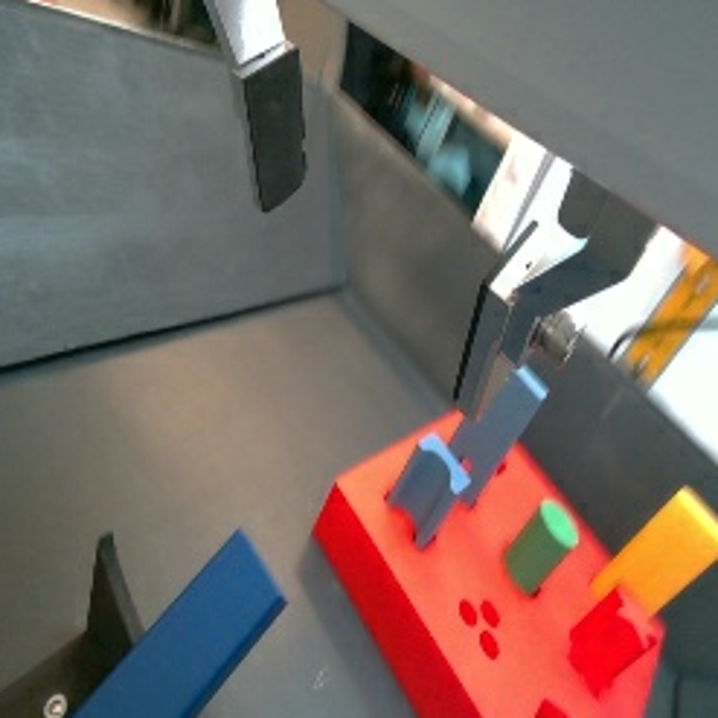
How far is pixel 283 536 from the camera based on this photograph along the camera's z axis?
0.351 meters

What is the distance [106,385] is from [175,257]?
0.118m

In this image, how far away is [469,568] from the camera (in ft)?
1.141

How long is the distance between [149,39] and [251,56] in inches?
14.66

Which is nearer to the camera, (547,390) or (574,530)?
(574,530)

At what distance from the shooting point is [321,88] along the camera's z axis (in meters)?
0.618

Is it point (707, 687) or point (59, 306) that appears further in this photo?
point (707, 687)

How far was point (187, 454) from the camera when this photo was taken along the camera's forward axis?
0.354 metres

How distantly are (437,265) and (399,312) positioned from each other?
0.215ft

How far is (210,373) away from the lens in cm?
41.8

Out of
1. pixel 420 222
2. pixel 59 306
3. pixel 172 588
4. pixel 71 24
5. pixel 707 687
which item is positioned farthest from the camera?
pixel 420 222

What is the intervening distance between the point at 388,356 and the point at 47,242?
369mm

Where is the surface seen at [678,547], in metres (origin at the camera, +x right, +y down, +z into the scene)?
(0.246, 0.109, 0.352)

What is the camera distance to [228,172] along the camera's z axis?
0.487 metres

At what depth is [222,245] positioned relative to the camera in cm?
47.3

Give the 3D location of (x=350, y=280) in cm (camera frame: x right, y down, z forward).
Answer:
(-1.2, -8.1, 62.7)

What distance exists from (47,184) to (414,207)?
396mm

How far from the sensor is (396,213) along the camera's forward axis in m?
0.595

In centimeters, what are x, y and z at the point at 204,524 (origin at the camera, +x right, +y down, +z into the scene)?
(-11.2, 9.1, 32.6)

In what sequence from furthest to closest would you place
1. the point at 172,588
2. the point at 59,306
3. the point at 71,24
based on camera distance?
1. the point at 71,24
2. the point at 59,306
3. the point at 172,588

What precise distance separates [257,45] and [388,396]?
0.407 metres

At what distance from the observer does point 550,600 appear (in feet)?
1.207

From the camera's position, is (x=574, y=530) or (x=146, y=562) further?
(x=574, y=530)
